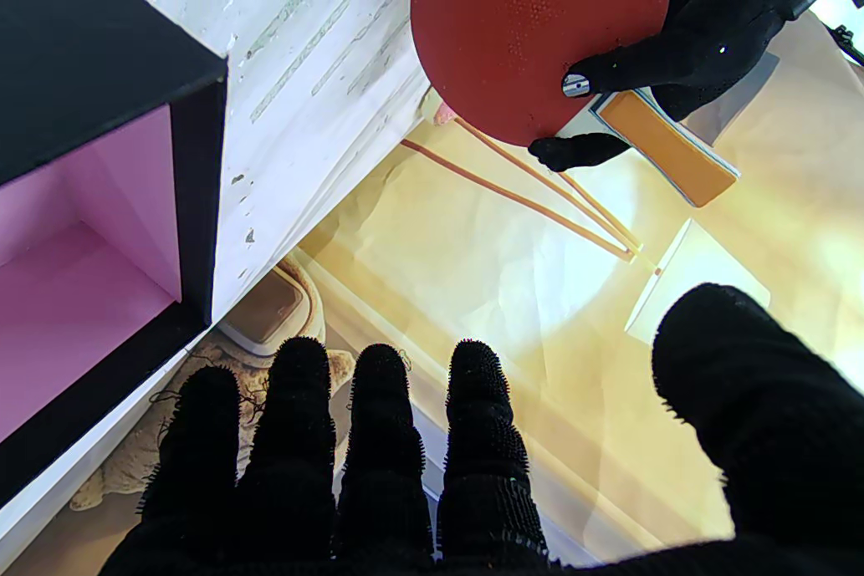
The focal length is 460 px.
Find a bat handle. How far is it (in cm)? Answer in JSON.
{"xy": [628, 111], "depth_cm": 29.2}
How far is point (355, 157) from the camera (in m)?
0.485
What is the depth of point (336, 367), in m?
0.543
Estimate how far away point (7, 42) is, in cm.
7.8
